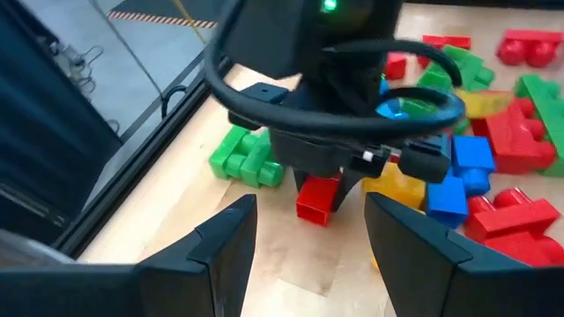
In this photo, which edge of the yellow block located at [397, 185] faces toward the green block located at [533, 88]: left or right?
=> right
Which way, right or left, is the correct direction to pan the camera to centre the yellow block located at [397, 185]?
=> right
